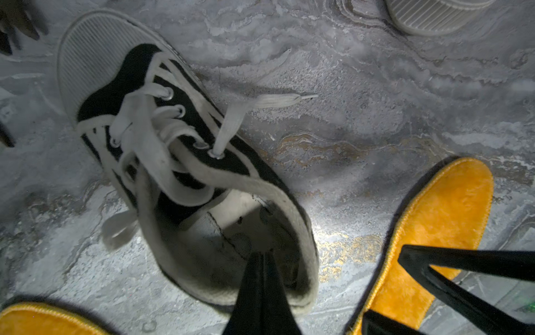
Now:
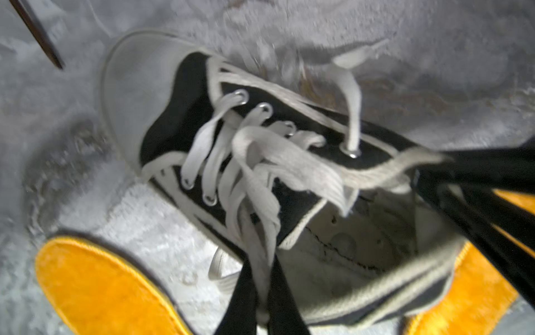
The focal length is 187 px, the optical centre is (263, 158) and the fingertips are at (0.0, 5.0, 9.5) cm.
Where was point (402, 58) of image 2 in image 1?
[320, 117]
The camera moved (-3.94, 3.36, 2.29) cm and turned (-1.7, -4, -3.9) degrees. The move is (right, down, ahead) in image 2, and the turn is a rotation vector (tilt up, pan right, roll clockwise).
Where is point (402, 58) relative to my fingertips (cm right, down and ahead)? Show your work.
Same point in image 1: (320, 117)
Lens distortion: small
Without the rotation = (320, 117) rotated by (1.7, 4, 3.9) degrees = (338, 115)
Parallax in x = 338 - 402 = -64 px
Pixels from centre = 338 - 263 = 75 px
Depth = (focal length * move right - pixels from centre * move ahead) / parallax = (187 * (-3.94) - 75 * 2.29) / (-64) = (-736.78 - 171.75) / (-64) = -908.53 / (-64) = 14.2 cm
Right of the camera ~ 10.6 cm
Down from the camera ~ -7.1 cm
Offset = (right, down, depth) - fingertips = (10.6, -7.1, 14.2) - (0.0, 5.0, 9.5) = (10.6, -12.1, 4.7) cm
Between the fingers? no
